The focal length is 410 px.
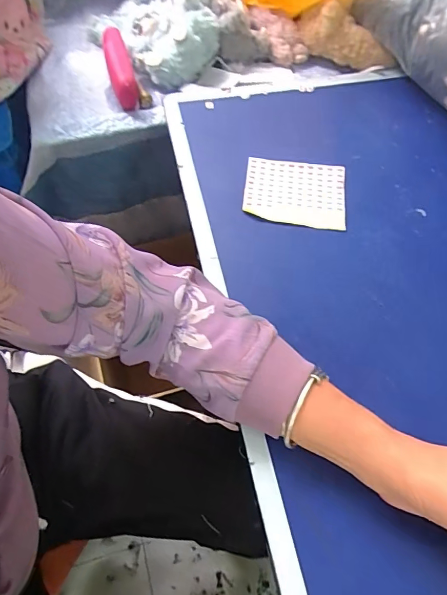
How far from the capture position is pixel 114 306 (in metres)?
0.319

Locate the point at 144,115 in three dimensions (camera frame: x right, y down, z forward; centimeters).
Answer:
(-11.4, -26.0, 58.8)

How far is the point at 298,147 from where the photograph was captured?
544mm

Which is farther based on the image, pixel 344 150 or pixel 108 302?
pixel 344 150

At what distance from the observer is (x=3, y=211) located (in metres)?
0.258

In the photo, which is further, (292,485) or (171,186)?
(171,186)

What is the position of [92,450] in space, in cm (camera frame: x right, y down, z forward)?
(-13.8, 16.1, 43.1)

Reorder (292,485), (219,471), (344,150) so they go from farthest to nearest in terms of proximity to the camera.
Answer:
1. (344,150)
2. (219,471)
3. (292,485)

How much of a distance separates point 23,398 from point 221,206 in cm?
31.2

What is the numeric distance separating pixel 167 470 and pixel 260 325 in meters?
0.185

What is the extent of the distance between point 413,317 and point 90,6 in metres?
0.717

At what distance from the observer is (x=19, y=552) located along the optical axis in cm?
38.1

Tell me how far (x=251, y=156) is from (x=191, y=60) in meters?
0.190

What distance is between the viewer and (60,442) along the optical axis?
44.3cm

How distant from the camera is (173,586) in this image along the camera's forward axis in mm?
748

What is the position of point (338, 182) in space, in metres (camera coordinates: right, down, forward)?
(0.142, -0.142, 0.506)

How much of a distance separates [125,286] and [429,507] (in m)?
0.270

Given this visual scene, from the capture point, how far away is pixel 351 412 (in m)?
0.319

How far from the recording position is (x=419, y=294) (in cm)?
44.2

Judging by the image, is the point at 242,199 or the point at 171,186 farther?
the point at 171,186

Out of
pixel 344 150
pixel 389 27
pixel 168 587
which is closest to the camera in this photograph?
pixel 344 150

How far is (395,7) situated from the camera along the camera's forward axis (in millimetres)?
561

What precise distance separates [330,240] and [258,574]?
0.651m
